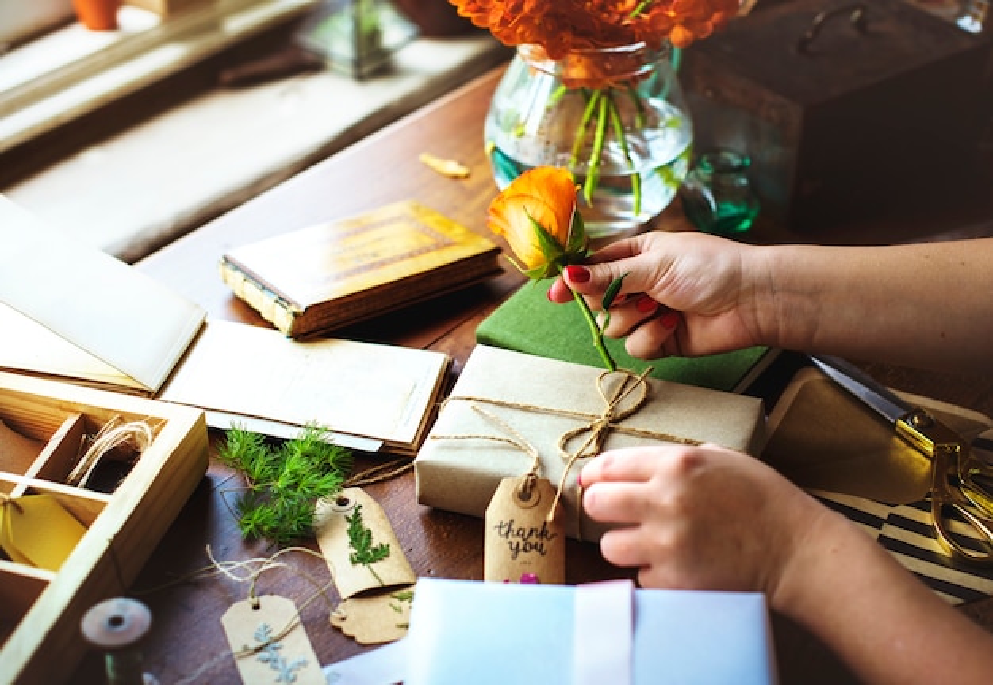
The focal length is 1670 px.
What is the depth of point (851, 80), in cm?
115.7
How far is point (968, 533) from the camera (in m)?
0.911
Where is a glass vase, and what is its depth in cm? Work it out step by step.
Pixel: (595, 129)
Opposite edges: (495, 91), (689, 165)
Apparent size = √((689 - 495)² + (165 - 91)²) = 208 px
Real size ≈ 13.8 cm
Depth = focal length · real size / apparent size = 1670 · 13.8 / 208 = 110.8 cm
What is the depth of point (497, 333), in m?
1.009
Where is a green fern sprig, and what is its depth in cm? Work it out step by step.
Pixel: (283, 479)
Opposite edges: (233, 508), (343, 447)
Apparent size = √((343 - 233)² + (508 - 447)²) = 126 px
Real size ≈ 6.9 cm
Depth = focal length · real size / apparent size = 1670 · 6.9 / 126 = 91.5 cm
